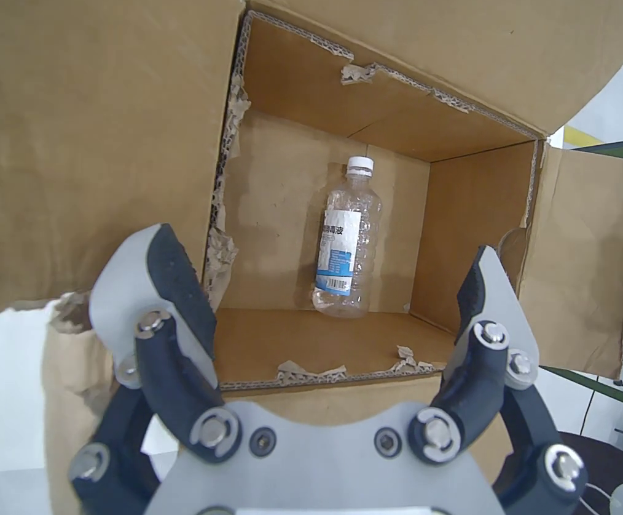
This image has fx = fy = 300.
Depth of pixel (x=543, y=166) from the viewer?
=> 272 mm
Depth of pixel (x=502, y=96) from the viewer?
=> 226 mm
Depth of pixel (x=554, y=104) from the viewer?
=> 234 mm
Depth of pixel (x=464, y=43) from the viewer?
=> 185 mm
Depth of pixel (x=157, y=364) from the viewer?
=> 76 mm
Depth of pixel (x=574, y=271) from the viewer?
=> 278 mm
